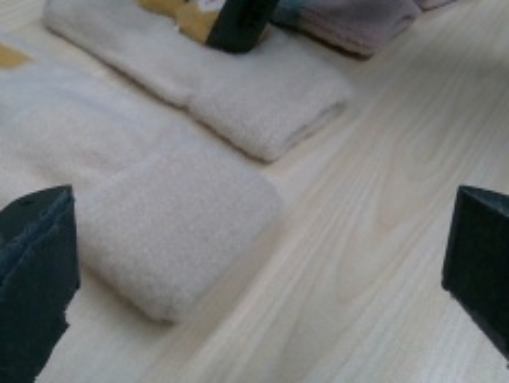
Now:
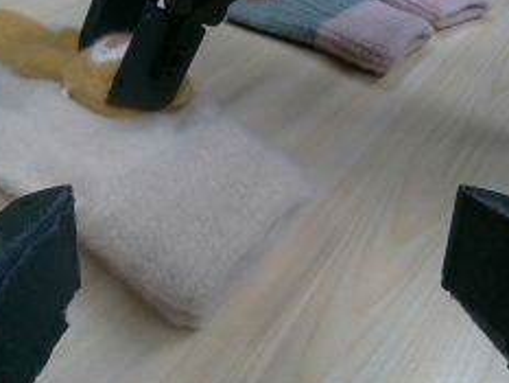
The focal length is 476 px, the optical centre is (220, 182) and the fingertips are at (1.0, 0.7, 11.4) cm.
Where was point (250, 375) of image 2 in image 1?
[229, 372]
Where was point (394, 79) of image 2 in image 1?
[380, 61]
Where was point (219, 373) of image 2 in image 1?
[198, 370]
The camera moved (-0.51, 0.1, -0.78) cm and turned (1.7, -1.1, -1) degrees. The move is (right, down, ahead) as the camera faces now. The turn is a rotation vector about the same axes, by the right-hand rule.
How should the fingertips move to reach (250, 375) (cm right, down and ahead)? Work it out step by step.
Match in image 1: (229, 372)
Lens distortion: small
With the camera's turn undone = (229, 372) rotated by (-1.7, 1.1, 1) degrees = (235, 389)
Disparity in x = 235 - 250 = -15 px
Pixels from centre = 235 - 220 = 15 px
Depth = (focal length * move right - pixels from centre * move ahead) / disparity = (476 * (-0.51) - 15 * (-0.78)) / (-15) = (-242.76 - (-11.7)) / (-15) = -231.06 / (-15) = 15.4 cm
Right of the camera = (x - centre x) * depth / focal length = (250 - 220) * 15.4 / 476 = 1.0 cm
Down from the camera = (y - centre y) * depth / focal length = (375 - 182) * 15.4 / 476 = 6.2 cm
Offset = (right, down, depth) - fingertips = (1.0, 6.2, 15.4) - (1.0, 0.7, 11.4) = (0.0, 5.5, 4.0) cm
Would the fingertips close on that exact spot? no
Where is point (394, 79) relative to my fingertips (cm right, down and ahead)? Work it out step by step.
Match in image 1: (380, 61)
Lens distortion: small
With the camera's turn undone = (380, 61) rotated by (-1.7, 1.1, 1) degrees = (391, 78)
Disparity in x = 391 - 394 = -3 px, too small to triangulate
Depth by eye ≈ 29.5 cm
Right of the camera = (x - centre x) * depth / focal length = (394 - 220) * 29.5 / 476 = 10.8 cm
Down from the camera = (y - centre y) * depth / focal length = (79 - 182) * 29.5 / 476 = -6.4 cm
Offset = (right, down, depth) - fingertips = (10.8, -6.4, 29.5) - (1.0, 0.7, 11.4) = (9.8, -7.1, 18.1) cm
Would the fingertips close on that exact spot? no
